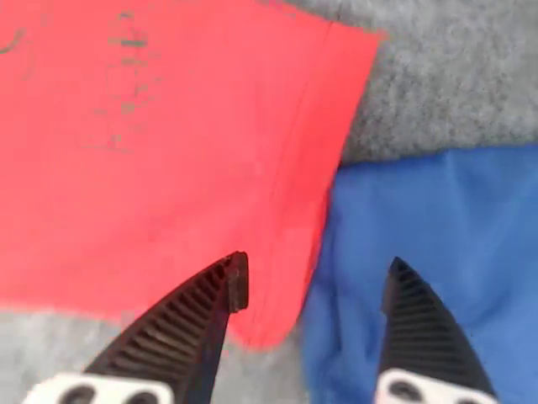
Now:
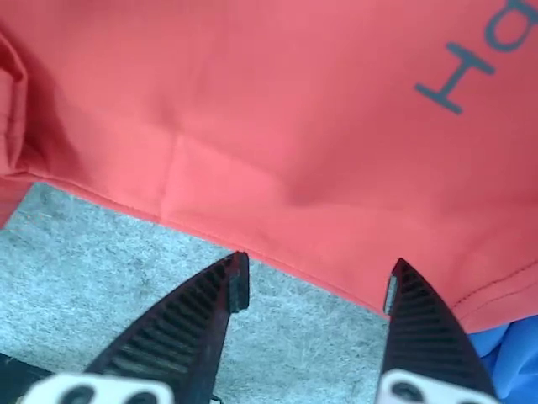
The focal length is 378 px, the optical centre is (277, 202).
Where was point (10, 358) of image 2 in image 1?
out of view
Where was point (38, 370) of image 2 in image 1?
out of view
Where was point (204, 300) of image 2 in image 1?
on the gripper
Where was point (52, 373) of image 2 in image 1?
out of view
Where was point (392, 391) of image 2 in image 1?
on the gripper
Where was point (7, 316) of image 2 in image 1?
out of view
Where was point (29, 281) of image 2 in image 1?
out of view
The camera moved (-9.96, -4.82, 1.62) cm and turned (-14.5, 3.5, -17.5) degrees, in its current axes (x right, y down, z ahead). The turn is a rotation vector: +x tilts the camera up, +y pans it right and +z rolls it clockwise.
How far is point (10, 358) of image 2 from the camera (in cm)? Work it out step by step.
In image 1: out of view, so can't triangulate
Estimated depth ~ 26.1 cm
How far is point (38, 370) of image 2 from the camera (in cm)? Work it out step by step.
In image 1: out of view, so can't triangulate
Estimated depth ~ 26.7 cm
